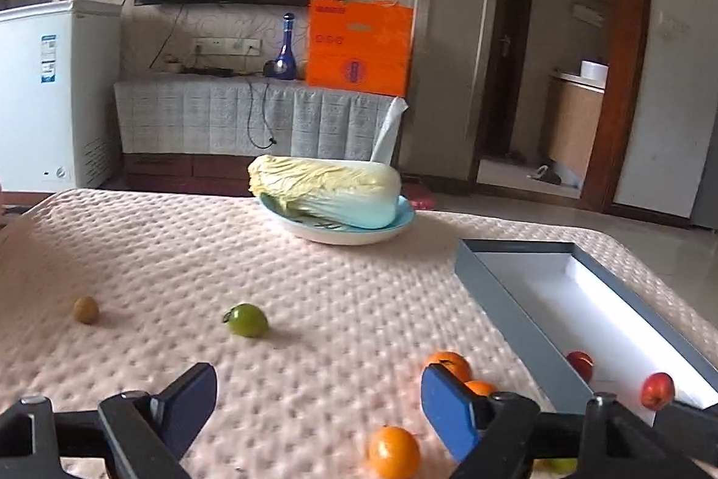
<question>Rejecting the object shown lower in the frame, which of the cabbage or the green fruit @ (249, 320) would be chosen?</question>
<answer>The cabbage</answer>
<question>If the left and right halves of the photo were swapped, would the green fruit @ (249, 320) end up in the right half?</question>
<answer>Yes</answer>
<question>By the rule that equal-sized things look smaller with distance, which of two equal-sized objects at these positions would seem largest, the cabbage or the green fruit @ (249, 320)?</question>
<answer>The green fruit</answer>
